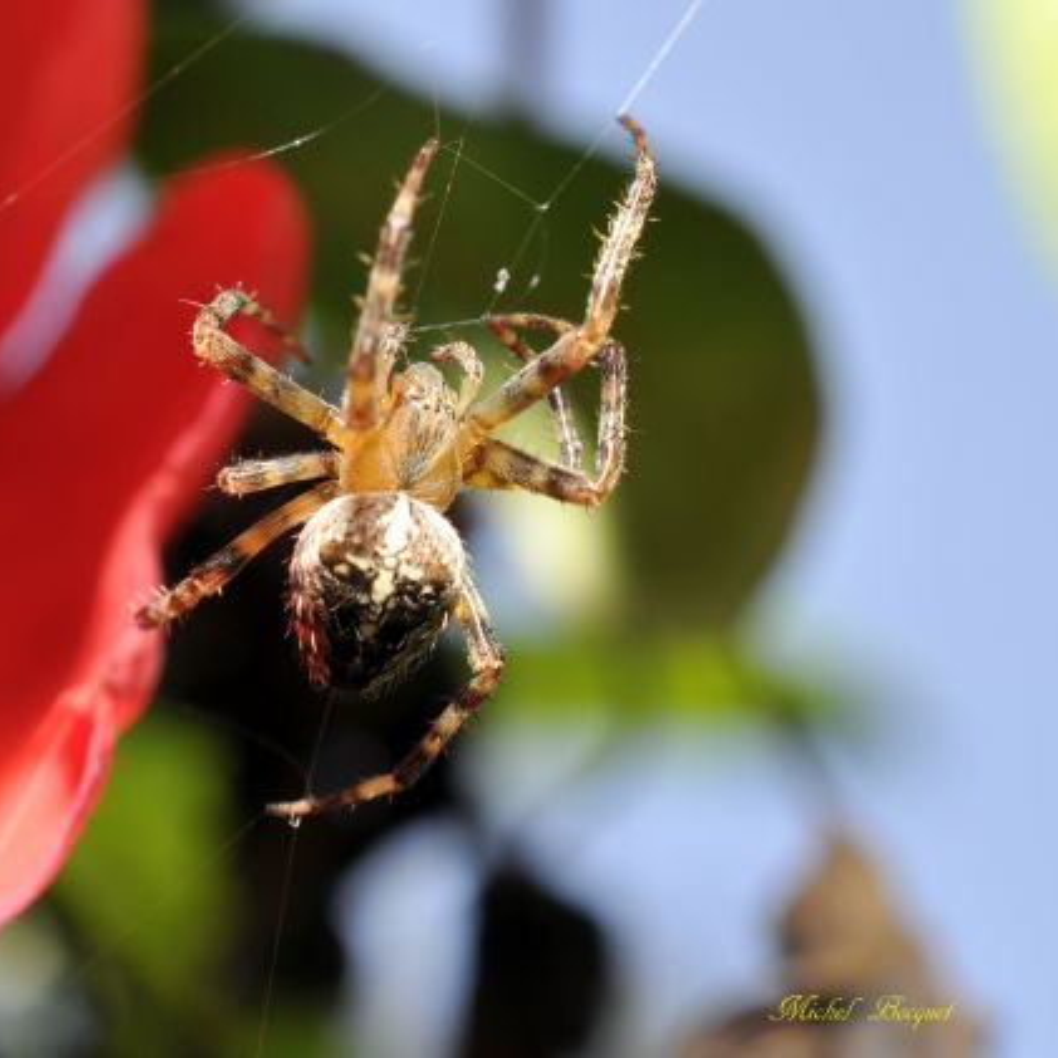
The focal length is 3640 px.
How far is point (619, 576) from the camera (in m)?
0.19
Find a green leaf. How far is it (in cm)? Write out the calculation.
Location: (486, 227)
Edges: (169, 11), (797, 493)
Span in the image = √((797 - 169)² + (493 - 11)²) = 792 px
Actual span ≈ 4.0 cm
Distance = focal length × actual span / span in the image = 3640 × 4.0 / 792 = 18.4 cm
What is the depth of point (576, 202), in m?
0.18
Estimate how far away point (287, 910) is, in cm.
18.2
